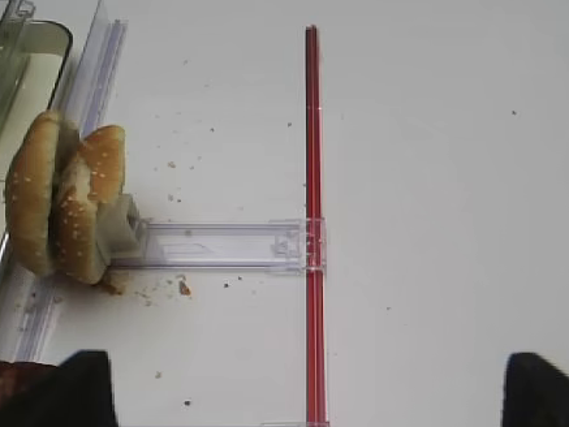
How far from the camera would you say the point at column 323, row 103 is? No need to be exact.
~19 inches.
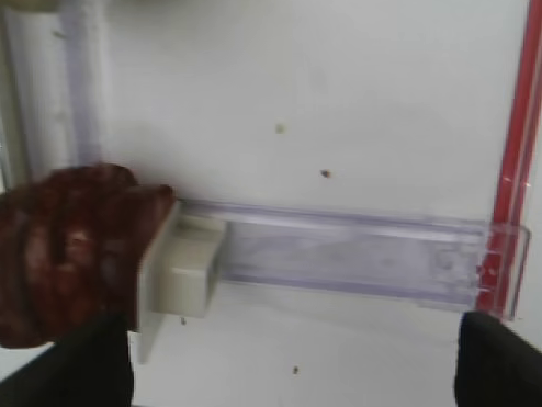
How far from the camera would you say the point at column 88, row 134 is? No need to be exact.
~8 inches.
